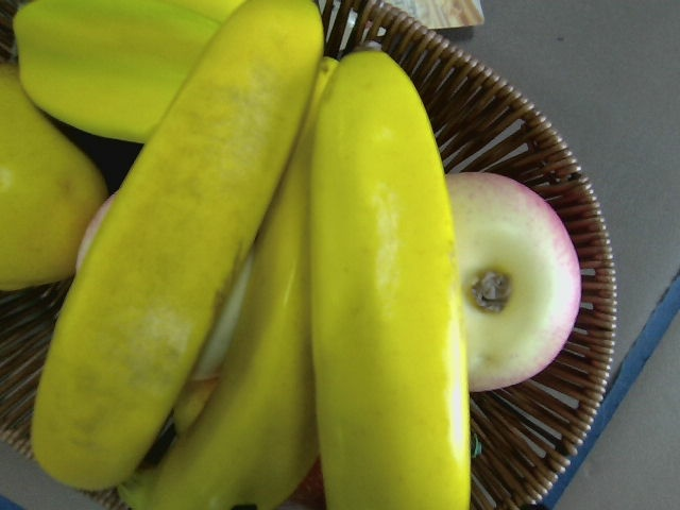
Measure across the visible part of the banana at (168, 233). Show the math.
True size ≈ 3.6 cm
Edge pixels: (111, 206), (238, 266)
Size in pixels = sqrt((238 - 111)^2 + (266 - 206)^2) = 140 px
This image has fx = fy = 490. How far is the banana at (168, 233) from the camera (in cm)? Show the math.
Depth = focal length * true size / size in pixels = 490 * 3.6 / 140 = 12.6 cm
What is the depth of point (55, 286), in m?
0.23
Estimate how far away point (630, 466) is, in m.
0.24
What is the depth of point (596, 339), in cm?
19.5
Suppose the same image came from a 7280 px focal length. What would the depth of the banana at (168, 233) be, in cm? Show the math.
Depth = focal length * true size / size in pixels = 7280 * 3.6 / 140 = 187.2 cm
